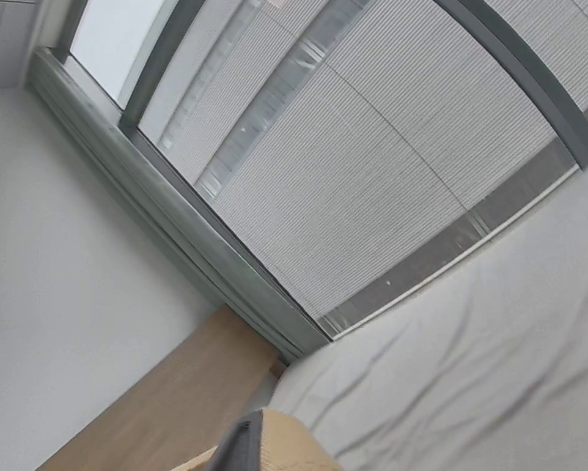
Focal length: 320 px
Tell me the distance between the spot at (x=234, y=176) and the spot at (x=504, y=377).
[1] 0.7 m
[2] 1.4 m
2
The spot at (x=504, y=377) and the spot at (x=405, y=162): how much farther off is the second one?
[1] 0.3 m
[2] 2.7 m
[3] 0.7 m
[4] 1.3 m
3
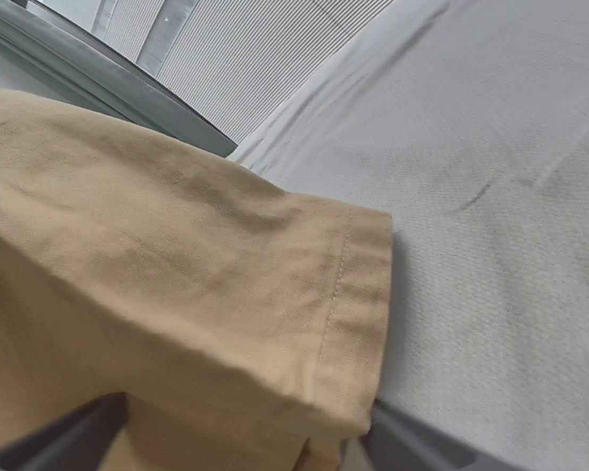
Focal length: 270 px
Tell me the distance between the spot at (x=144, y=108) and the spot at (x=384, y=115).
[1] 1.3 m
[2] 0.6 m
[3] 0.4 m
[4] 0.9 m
1
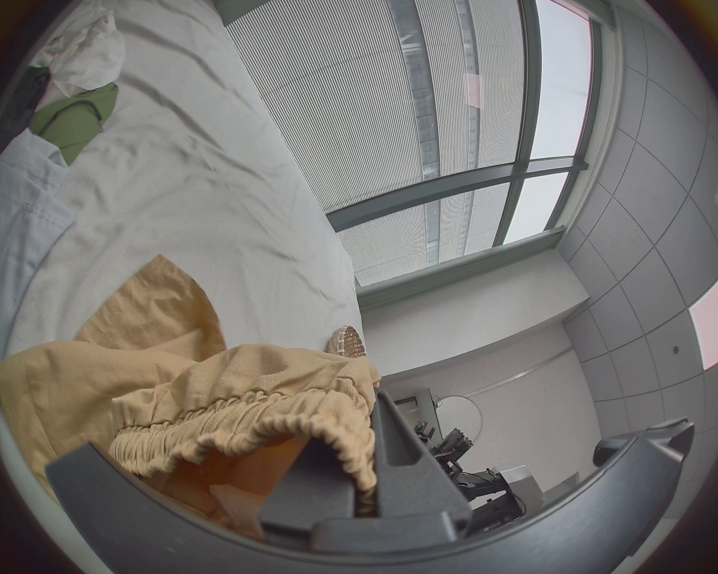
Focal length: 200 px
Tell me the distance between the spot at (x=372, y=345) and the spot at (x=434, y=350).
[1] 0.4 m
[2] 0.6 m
2
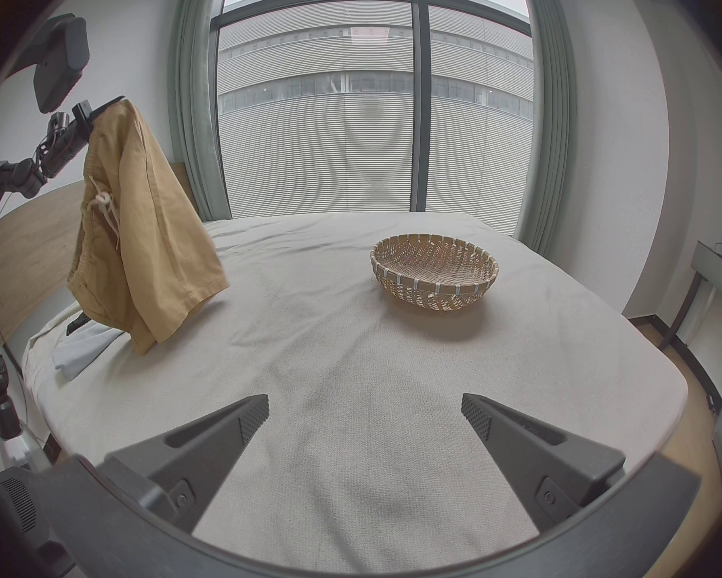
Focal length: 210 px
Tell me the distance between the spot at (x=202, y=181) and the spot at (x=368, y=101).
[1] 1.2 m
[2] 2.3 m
1
